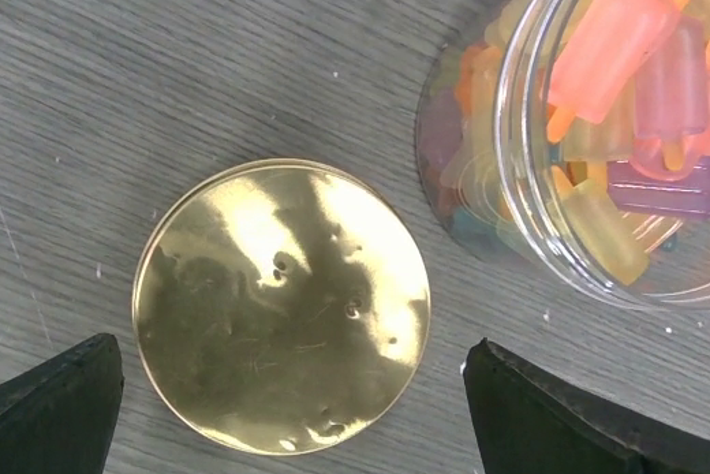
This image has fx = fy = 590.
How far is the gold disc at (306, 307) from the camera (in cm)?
16.3
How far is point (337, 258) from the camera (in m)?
0.162
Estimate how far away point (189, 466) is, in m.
0.178
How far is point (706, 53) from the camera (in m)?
0.131
